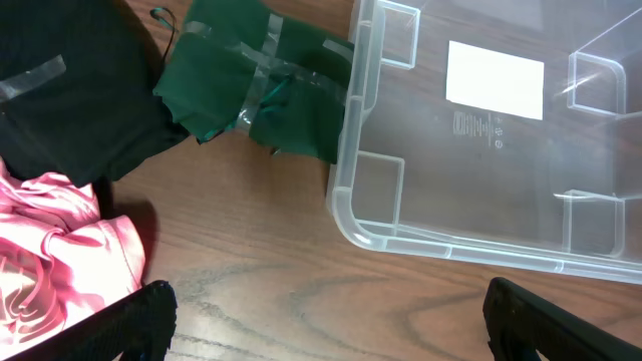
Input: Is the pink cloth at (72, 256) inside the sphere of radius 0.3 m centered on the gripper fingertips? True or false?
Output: True.
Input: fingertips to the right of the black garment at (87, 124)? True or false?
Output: True.
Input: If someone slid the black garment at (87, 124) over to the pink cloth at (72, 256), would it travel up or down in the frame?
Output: Down.
